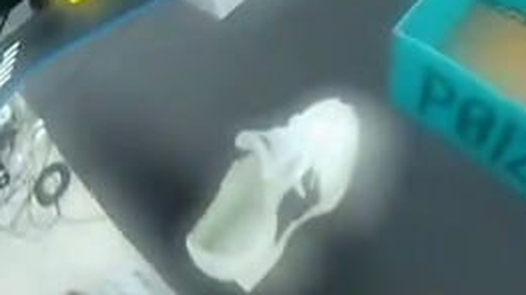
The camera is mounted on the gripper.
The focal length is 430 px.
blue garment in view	no
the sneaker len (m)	0.27
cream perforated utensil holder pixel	no cream perforated utensil holder in view
